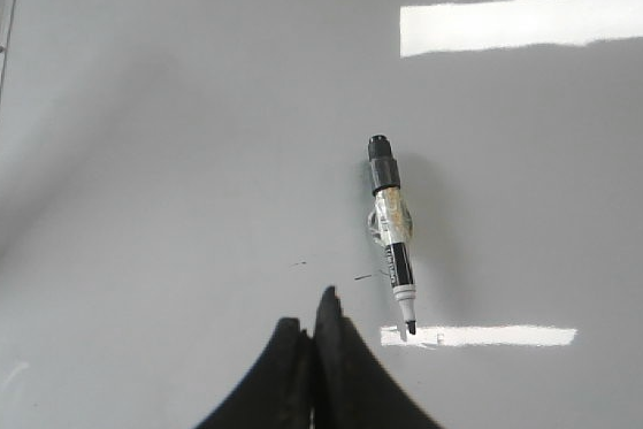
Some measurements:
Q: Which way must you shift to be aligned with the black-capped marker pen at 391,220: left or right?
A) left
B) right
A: B
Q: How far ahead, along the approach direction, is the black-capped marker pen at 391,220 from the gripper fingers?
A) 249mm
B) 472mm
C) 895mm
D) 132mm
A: A
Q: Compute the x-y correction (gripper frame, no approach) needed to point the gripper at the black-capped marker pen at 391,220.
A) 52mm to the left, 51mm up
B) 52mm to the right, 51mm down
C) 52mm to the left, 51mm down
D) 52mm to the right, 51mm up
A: B
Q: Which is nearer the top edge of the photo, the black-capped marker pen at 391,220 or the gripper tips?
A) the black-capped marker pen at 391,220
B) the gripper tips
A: A
